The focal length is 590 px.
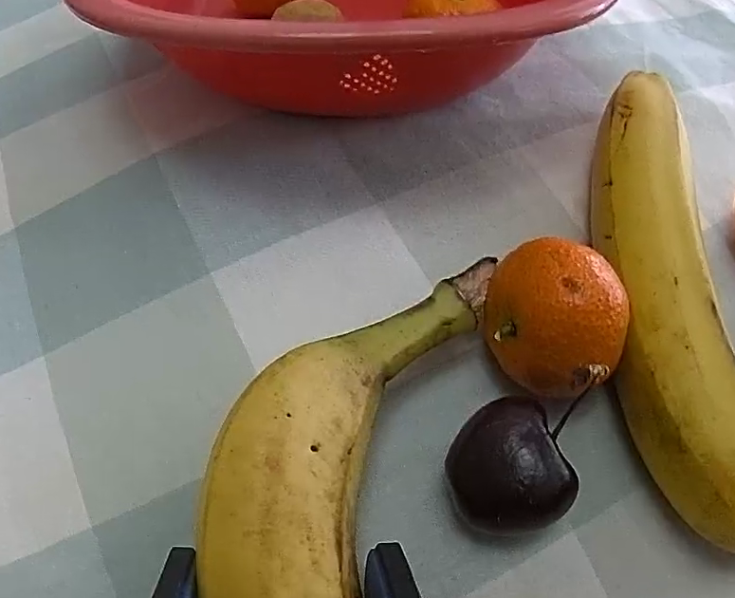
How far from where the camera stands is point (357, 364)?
126mm

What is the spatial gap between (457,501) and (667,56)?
22.8cm

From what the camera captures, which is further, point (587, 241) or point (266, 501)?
point (587, 241)

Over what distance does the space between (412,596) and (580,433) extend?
0.074m

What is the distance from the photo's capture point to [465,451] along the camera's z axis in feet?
0.407

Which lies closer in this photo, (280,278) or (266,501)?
(266,501)

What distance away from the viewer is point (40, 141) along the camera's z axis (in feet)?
0.652

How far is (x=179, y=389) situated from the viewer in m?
0.148

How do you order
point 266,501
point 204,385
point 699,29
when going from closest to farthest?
point 266,501
point 204,385
point 699,29

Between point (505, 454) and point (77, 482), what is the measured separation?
0.353 feet

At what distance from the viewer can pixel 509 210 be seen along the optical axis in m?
0.180

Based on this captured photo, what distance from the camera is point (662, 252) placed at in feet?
0.452

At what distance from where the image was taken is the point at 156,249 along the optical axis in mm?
171

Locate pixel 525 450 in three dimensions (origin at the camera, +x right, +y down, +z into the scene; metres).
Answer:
(0.035, 0.031, 0.121)

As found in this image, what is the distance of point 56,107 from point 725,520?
0.265 metres

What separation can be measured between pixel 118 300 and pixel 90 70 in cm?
12.4

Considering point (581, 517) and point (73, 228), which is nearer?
point (581, 517)

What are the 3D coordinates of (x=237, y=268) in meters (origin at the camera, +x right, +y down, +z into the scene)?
(-0.037, -0.009, 0.168)

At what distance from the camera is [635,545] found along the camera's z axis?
129mm

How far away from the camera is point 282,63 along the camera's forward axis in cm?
15.7

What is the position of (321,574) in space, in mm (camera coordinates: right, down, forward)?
(-7, 49, 98)

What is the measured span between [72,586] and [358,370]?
9.0 cm

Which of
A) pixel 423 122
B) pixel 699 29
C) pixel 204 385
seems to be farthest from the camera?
pixel 699 29
